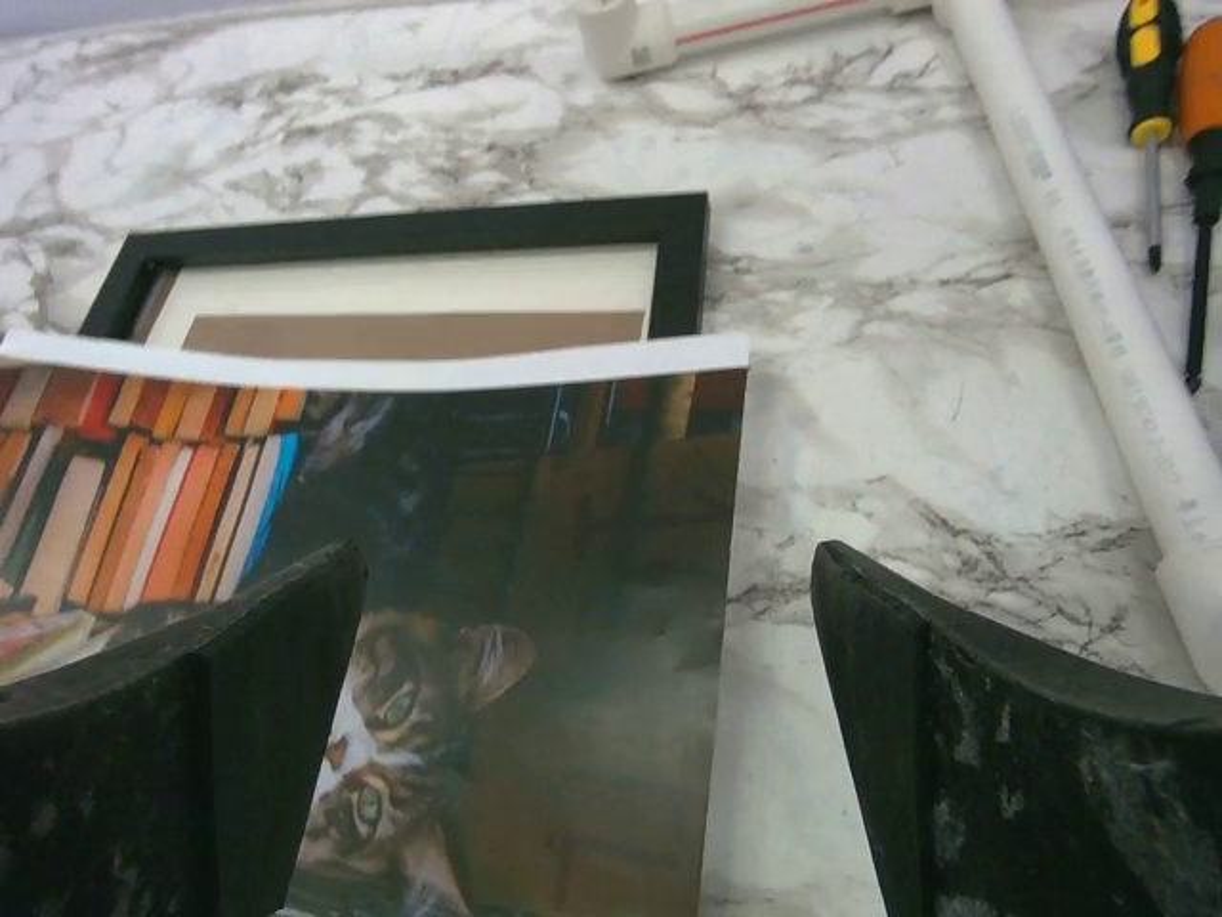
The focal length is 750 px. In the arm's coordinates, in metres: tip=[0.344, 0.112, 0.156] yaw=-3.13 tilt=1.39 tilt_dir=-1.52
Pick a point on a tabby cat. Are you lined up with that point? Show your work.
Tabby cat: pixel (422, 677)
Where the gripper would land, going straight down: (674, 698)
Offset right in the picture: about -0.101 m
Offset up in the picture: about 0.016 m
Picture right, in the arm's axes = (cos(yaw), sin(yaw)) = (cos(-3.13), sin(-3.13)) = (-1.000, -0.012)
Picture up, in the arm's axes = (-sin(yaw), cos(yaw)) = (0.012, -1.000)
Move = offset right * picture right + offset up * picture up = -0.101 * (-1.000, -0.012) + 0.016 * (0.012, -1.000) = (0.101, -0.015) m
Goal = tip + move = (0.344, 0.112) + (0.101, -0.015) = (0.445, 0.097) m
Length of the move = sqrt(0.101^2 + (-0.015)^2) = 0.102 m
Lined up (within 0.02 m)? 0.102 >= 0.02, so no
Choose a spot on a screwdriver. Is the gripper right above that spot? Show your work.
Screwdriver: pixel (1152, 33)
Where the gripper would land, going straight down: (674, 698)
Offset right in the picture: about 0.234 m
Offset up in the picture: about 0.277 m
Picture right, in the arm's axes = (cos(yaw), sin(yaw)) = (cos(-3.13), sin(-3.13)) = (-1.000, -0.012)
Picture up, in the arm's axes = (-sin(yaw), cos(yaw)) = (0.012, -1.000)
Move = offset right * picture right + offset up * picture up = 0.234 * (-1.000, -0.012) + 0.277 * (0.012, -1.000) = (-0.231, -0.280) m
Goal = tip + move = (0.344, 0.112) + (-0.231, -0.280) = (0.113, -0.168) m
Length of the move = sqrt((-0.231)^2 + (-0.280)^2) = 0.363 m
Lined up (within 0.02 m)? 0.363 >= 0.02, so no
